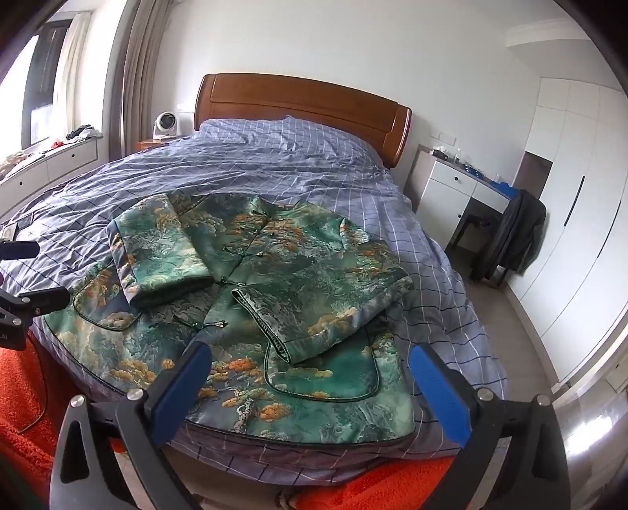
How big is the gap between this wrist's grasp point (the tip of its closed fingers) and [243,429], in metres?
0.16

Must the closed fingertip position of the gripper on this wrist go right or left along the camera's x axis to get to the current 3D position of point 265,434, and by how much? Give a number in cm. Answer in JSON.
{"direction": "left", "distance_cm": 4.5}

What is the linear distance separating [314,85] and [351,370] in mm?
2047

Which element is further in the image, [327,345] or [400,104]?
[400,104]

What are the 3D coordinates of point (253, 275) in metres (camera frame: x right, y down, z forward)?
(-0.094, 0.007, 0.399)

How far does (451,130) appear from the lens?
1664mm

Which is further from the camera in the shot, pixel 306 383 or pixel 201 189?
pixel 201 189

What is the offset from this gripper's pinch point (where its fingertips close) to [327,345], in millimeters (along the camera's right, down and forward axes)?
(22, 58, 169)

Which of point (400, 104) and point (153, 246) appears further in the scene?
point (400, 104)

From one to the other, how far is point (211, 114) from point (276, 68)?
696mm

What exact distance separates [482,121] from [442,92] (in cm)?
50.9

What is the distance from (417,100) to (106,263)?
2.33 meters

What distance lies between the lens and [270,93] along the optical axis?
1.57m

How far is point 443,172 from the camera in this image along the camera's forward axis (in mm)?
1501

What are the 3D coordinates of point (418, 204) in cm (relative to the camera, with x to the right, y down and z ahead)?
(84.9, -51.4, 168.7)

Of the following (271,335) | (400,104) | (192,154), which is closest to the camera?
(271,335)

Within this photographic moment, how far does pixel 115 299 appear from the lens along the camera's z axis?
0.28 meters

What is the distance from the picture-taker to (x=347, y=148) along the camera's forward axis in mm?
1487

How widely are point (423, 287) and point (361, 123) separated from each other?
170.1cm

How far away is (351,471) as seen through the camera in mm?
275

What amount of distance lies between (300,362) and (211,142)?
1520 mm

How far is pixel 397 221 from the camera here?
0.80 meters

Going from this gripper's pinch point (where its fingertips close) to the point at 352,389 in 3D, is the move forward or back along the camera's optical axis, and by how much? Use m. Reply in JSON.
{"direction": "forward", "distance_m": 0.124}

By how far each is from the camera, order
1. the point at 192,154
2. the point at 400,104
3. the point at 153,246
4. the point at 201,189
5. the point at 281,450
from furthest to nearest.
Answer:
1. the point at 400,104
2. the point at 192,154
3. the point at 201,189
4. the point at 153,246
5. the point at 281,450

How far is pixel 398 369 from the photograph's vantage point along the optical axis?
0.924 ft

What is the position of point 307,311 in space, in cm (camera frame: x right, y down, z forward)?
(-0.2, 5.7, 33.9)

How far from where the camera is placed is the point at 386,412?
228 mm
